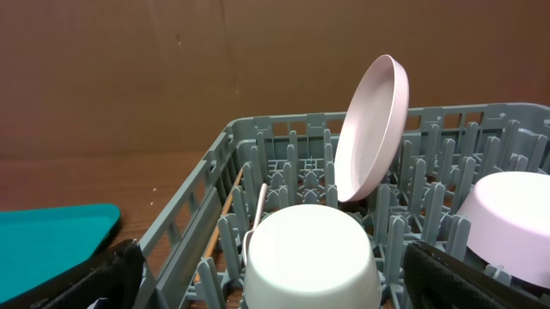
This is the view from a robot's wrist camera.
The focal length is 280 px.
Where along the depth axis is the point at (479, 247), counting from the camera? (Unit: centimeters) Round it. ~25 cm
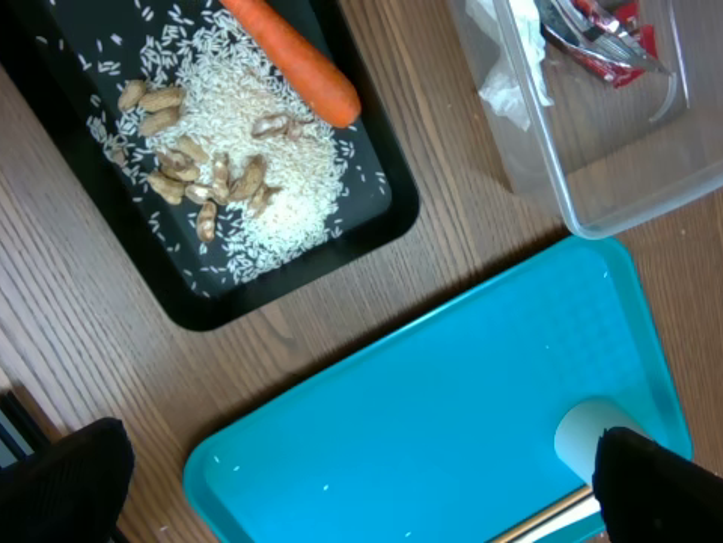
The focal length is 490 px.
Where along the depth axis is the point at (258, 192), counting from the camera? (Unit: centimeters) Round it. ~33 cm
